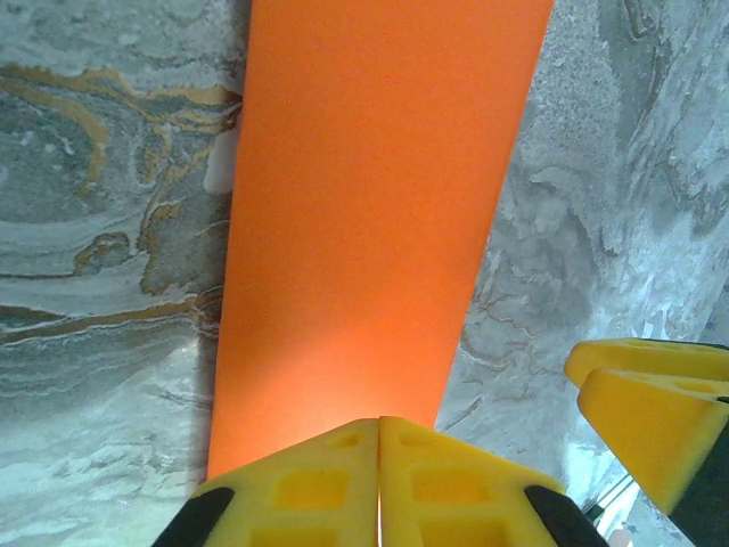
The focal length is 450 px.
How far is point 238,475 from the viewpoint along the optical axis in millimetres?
67

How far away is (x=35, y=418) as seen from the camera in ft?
0.272

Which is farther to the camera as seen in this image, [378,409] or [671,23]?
[671,23]

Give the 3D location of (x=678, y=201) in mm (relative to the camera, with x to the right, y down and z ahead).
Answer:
(198, -47, 284)

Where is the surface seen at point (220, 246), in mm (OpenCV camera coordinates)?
(-32, -6, 95)

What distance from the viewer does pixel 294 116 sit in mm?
94

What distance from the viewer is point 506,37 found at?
0.127 meters

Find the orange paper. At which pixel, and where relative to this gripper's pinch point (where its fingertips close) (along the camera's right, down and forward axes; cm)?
[365, 205], offset (-0.3, -5.3, 2.2)

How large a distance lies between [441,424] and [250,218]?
0.424ft

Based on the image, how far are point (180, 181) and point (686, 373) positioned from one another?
0.191 metres

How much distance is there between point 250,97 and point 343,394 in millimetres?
88

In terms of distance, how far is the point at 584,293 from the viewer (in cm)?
23.6

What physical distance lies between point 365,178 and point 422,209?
2.4 centimetres

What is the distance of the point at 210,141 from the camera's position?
8.6 cm

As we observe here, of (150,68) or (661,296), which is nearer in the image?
(150,68)

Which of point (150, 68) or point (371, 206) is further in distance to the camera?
point (371, 206)

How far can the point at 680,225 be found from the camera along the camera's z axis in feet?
0.999

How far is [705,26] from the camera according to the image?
21.5 centimetres
